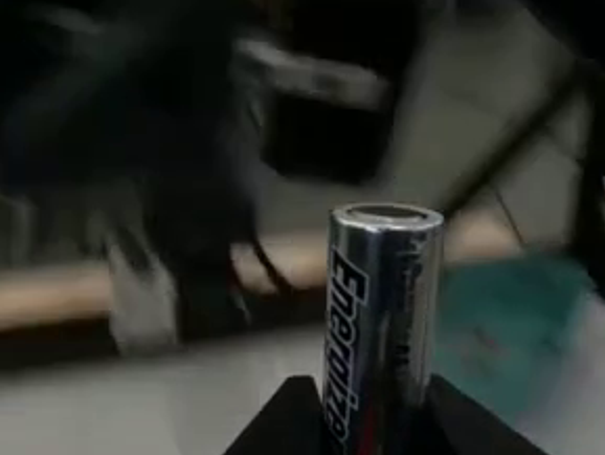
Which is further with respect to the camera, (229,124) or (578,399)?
(578,399)

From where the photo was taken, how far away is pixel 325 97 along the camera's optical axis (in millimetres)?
202

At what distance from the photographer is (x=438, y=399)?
0.092 meters

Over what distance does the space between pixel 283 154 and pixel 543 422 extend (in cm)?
36.7

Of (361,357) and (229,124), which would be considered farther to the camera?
(229,124)

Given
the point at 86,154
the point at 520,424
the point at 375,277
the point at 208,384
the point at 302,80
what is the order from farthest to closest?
the point at 208,384 → the point at 520,424 → the point at 302,80 → the point at 86,154 → the point at 375,277

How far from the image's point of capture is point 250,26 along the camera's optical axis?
18.5 cm

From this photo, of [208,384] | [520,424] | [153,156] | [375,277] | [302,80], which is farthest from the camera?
[208,384]

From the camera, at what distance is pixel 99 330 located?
23.35 inches

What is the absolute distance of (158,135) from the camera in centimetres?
17.6

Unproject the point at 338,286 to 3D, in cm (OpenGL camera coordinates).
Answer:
(0.4, -0.7, -8.0)

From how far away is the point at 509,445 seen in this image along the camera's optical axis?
0.077 m

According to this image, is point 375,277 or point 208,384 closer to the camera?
point 375,277

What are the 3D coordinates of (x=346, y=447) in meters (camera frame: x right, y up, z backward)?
(0.005, -0.027, -0.082)

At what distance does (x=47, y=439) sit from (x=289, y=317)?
0.223 m

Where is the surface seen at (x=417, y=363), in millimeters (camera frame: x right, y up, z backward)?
(14, -16, -80)

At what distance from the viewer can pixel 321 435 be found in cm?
8.4

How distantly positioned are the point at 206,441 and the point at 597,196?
0.401 meters

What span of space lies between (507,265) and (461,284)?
0.054 m

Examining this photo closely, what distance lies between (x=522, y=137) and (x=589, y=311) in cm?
17.2

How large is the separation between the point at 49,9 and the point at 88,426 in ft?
1.226

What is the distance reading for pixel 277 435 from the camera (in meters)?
0.080

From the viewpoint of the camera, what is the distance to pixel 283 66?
0.654ft
